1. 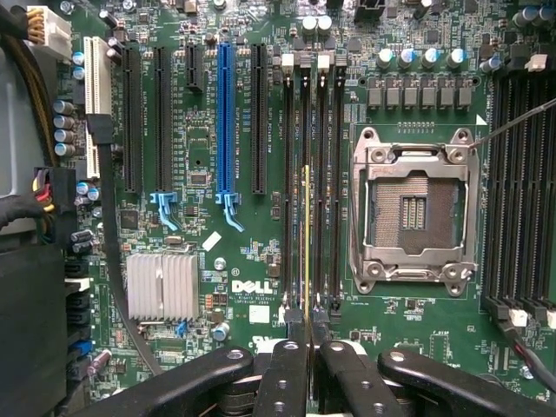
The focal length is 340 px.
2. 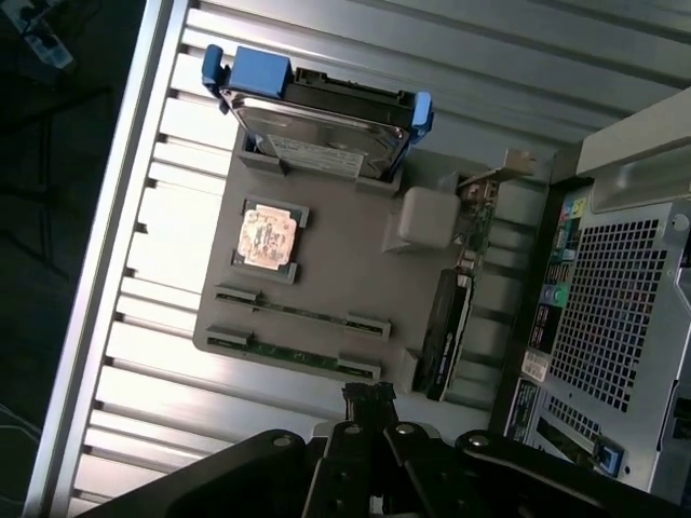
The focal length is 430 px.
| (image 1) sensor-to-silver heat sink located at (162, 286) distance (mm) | 220 |
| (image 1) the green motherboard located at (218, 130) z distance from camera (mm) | 210 |
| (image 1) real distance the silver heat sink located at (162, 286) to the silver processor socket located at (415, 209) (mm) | 166 |
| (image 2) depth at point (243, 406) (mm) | 368 |
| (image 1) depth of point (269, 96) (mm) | 213 |
